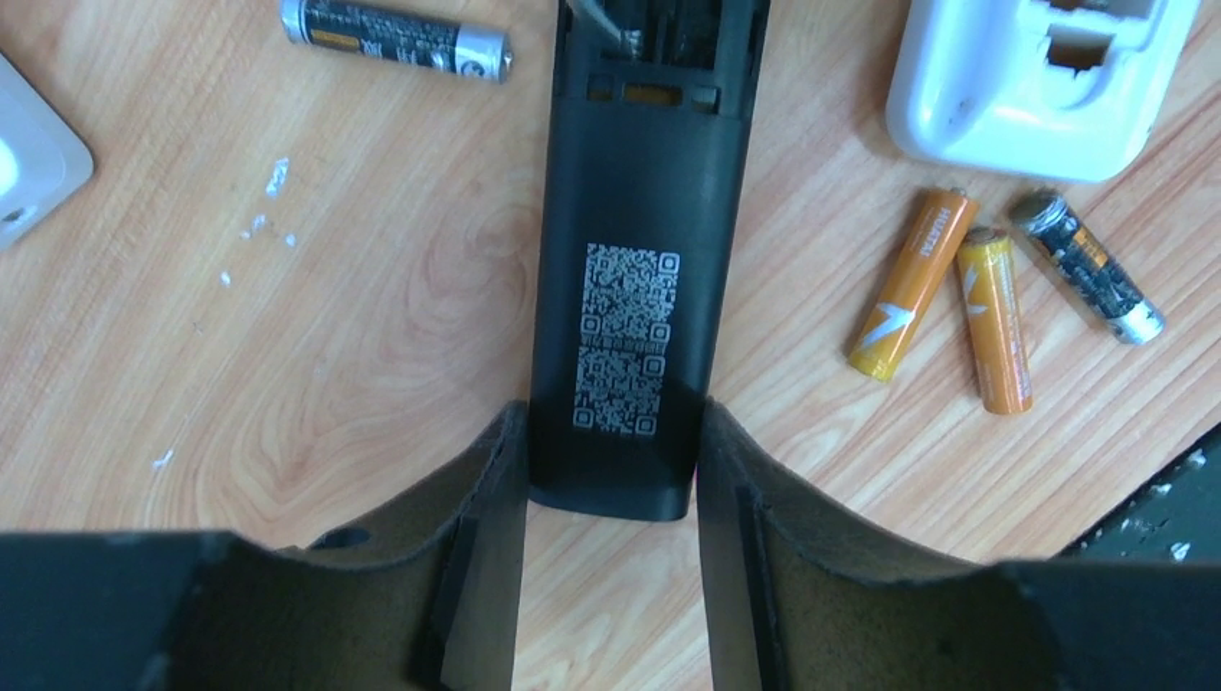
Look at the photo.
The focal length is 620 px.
Which one, the dark grey battery located at <1087, 267> or the black remote located at <634, 216>, is not the rightmost of the two?
Answer: the black remote
If the camera were level and pointing due north, would the white remote located at <1037, 72> be toward the east or west?
Answer: east
To list the black remote located at <634, 216> ahead of the dark grey battery located at <1087, 267> when naming things across the image from one edge to the other, which edge, right or left, do you begin at?
Answer: left
